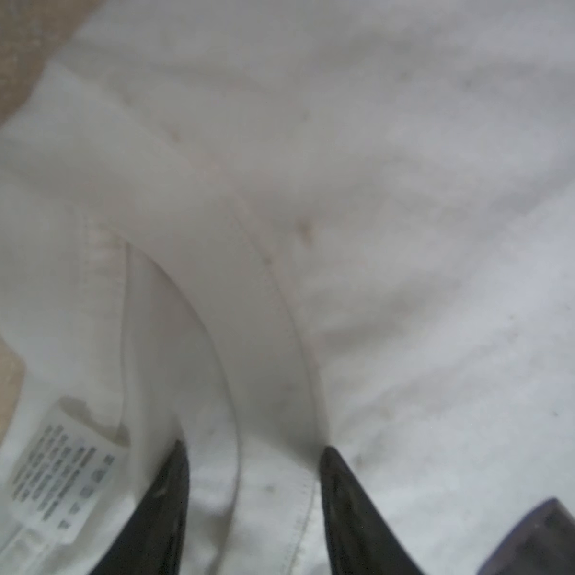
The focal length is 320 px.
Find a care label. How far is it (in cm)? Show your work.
Pixel: (66, 464)
Opposite edges: (28, 528), (90, 428)
Apparent size = √((90 − 28)² + (528 − 428)²) = 118 px
Actual size ≈ 3.2 cm
Depth = focal length × actual size ÷ apparent size = 320 × 3.2 ÷ 118 = 8.7 cm
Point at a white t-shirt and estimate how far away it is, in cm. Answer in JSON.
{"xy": [370, 226], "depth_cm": 8.5}
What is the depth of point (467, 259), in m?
0.088
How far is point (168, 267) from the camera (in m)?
0.083
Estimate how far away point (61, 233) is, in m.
0.080
